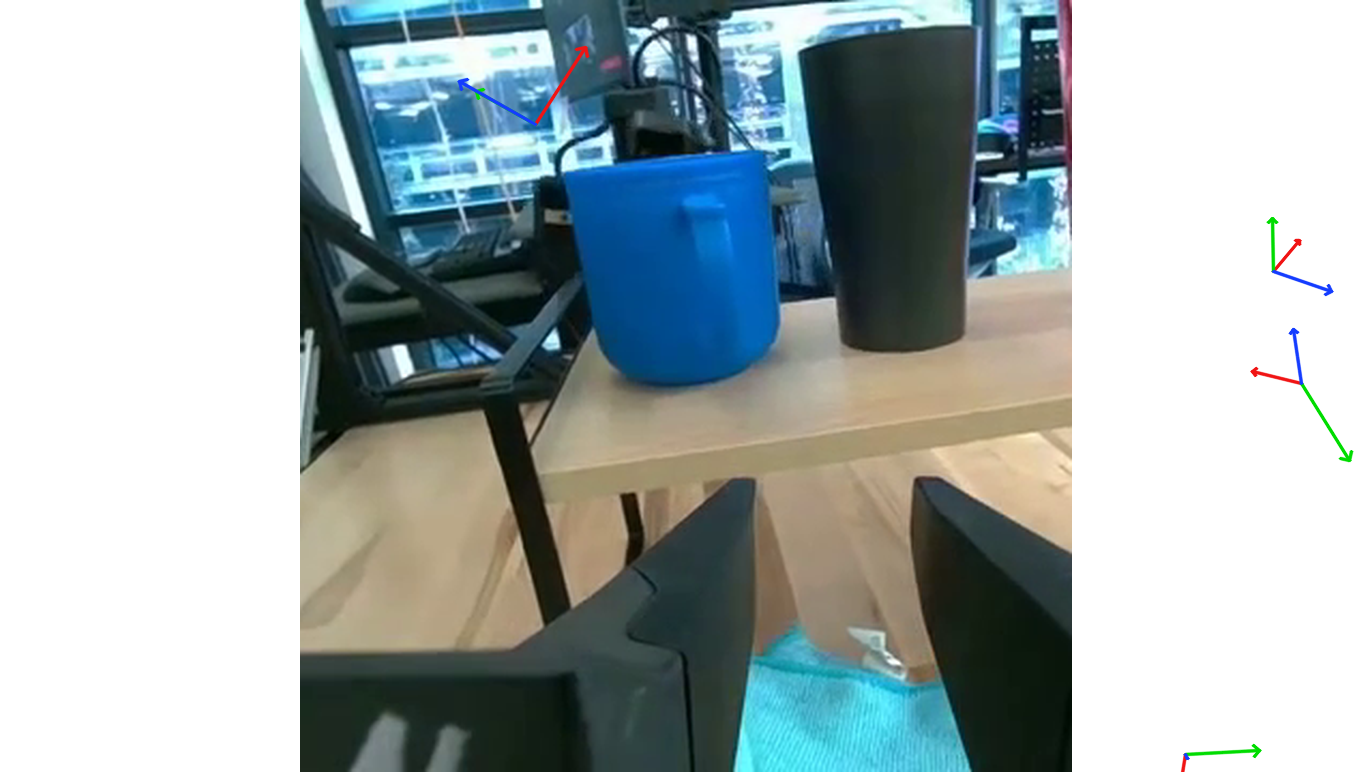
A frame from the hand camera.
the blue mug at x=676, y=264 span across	7.9 centimetres.
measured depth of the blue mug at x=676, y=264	26.5 centimetres.
